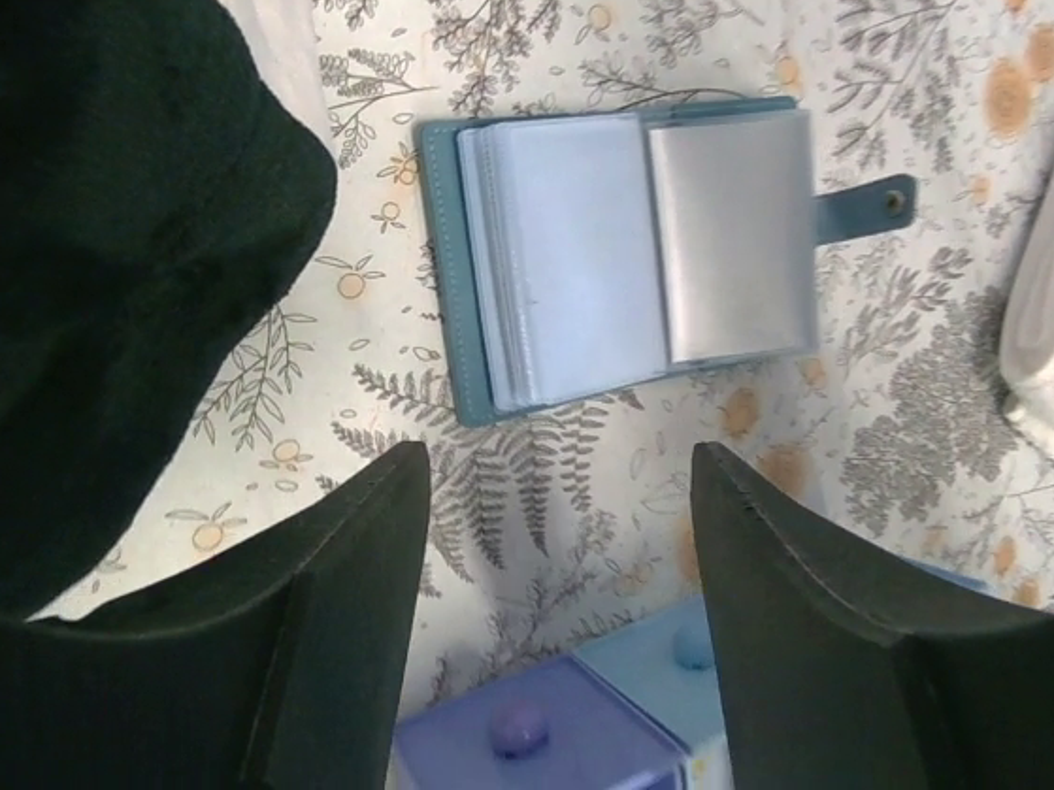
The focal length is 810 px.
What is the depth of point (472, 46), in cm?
27.5
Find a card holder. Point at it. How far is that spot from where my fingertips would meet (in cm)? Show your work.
Where the fingertips would meet: pixel (563, 448), depth ~ 14.9 cm
Card holder: pixel (628, 253), depth ~ 29.1 cm
Ahead = object depth - fingertip depth = 29.1 - 14.9 = 14.2 cm
Right of the fingertips ~ 2.1 cm
Down from the fingertips ~ -5.2 cm
Straight-line distance = sqrt(ahead**2 + right**2 + down**2) = sqrt(14.2**2 + 2.1**2 + (-5.2)**2) = 15.3 cm
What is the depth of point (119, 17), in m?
0.124
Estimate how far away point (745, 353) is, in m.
0.321
